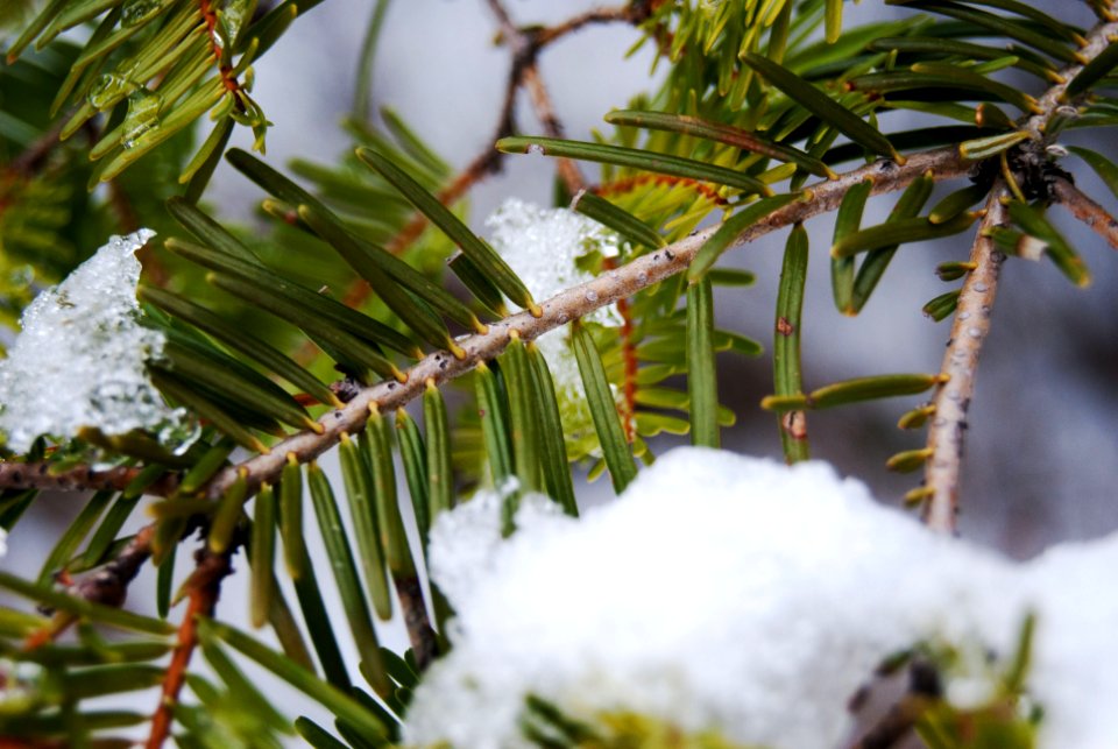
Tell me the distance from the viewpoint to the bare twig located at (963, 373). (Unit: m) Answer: About 0.125 m from the camera.
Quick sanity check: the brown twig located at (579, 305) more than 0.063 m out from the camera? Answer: Yep.
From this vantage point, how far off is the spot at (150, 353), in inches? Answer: Roughly 5.0 in from the viewpoint.
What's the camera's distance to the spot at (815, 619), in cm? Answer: I'd say 10.4 cm.
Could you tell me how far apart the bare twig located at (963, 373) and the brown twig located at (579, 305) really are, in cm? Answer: I get 4.3 cm.
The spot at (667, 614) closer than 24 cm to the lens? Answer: Yep.
